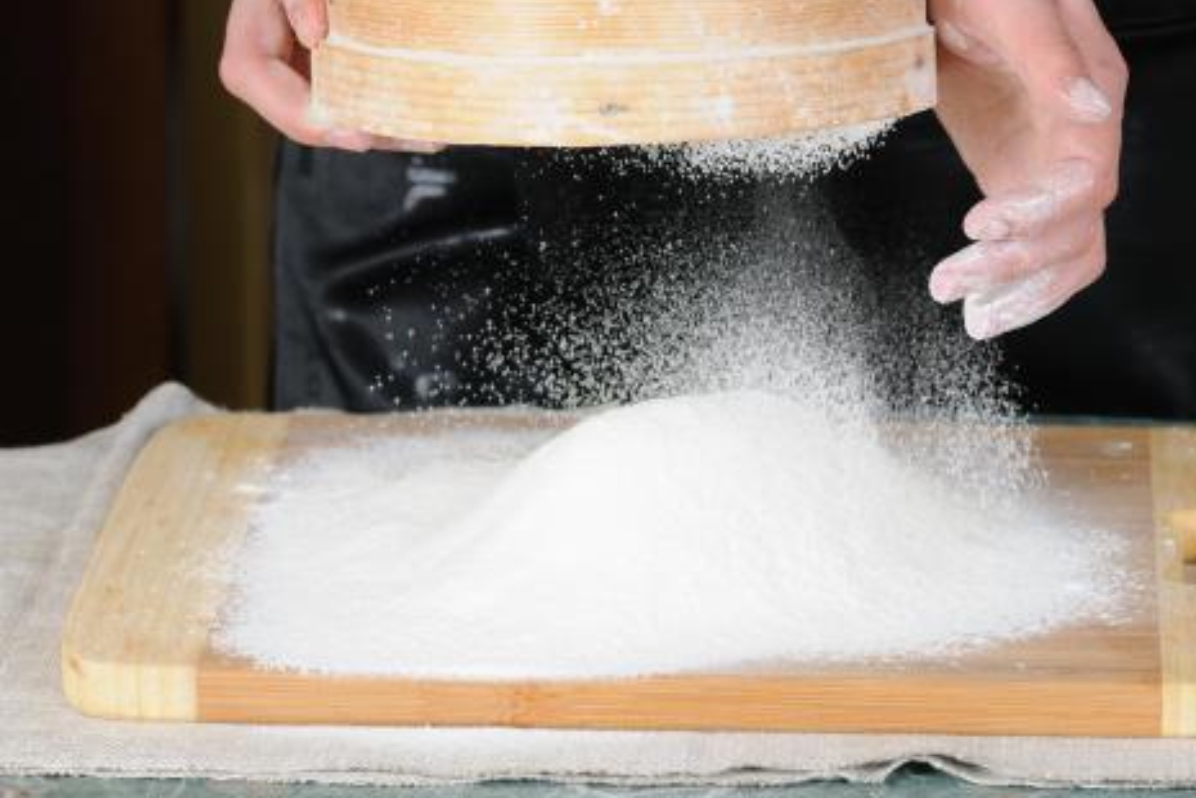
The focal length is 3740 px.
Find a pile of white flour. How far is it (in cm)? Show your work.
Position in the image: (652, 554)
Opposite edges: (243, 554), (1114, 547)
Span in the image = sqrt((1114 - 243)**2 + (554 - 547)**2) = 871 px
Actual span ~ 29.6 cm
Depth = focal length * actual span / span in the image = 3740 * 29.6 / 871 = 127.1 cm
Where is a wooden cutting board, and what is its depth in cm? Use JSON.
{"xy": [1050, 680], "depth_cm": 119.4}
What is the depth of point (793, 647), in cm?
122.1
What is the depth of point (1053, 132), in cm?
124.5
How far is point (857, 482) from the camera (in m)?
1.30
